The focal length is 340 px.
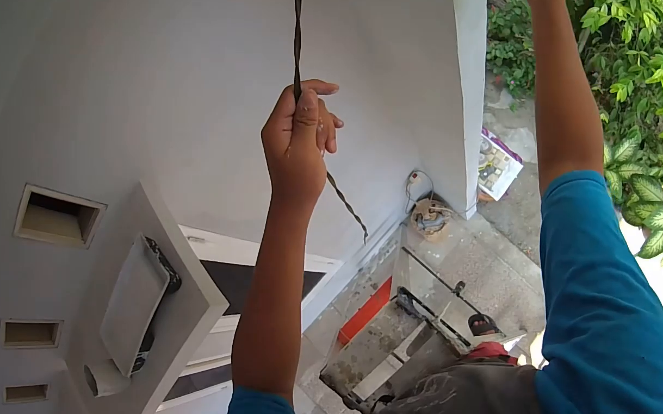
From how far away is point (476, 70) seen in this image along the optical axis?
80.2 centimetres

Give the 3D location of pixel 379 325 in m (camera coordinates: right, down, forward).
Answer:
(0.098, 0.259, 0.693)

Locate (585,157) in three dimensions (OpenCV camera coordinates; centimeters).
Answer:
(29.3, -6.3, 30.7)

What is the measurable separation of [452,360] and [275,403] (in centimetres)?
42.7

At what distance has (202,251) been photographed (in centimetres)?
104.8

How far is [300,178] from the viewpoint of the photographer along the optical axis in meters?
0.31

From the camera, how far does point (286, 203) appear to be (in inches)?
12.90

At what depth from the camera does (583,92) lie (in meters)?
0.31

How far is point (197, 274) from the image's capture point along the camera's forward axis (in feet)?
2.10

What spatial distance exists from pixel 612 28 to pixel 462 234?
188.2 centimetres

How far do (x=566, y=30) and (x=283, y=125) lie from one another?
0.40 metres

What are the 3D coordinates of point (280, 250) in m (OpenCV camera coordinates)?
(-0.054, 0.045, 0.348)

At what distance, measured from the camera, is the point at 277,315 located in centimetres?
36.9

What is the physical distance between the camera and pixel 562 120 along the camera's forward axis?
1.085 ft

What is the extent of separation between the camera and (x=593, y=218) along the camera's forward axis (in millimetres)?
241
